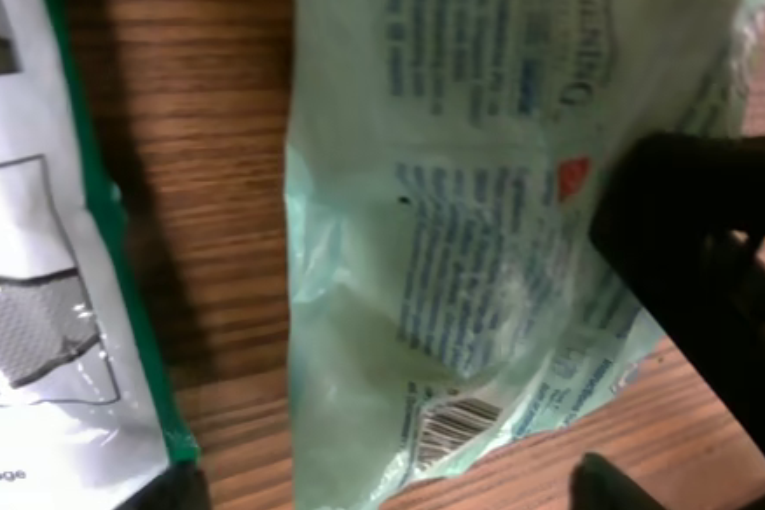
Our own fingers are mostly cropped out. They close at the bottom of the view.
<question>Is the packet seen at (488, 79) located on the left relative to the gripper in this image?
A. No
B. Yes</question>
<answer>A</answer>
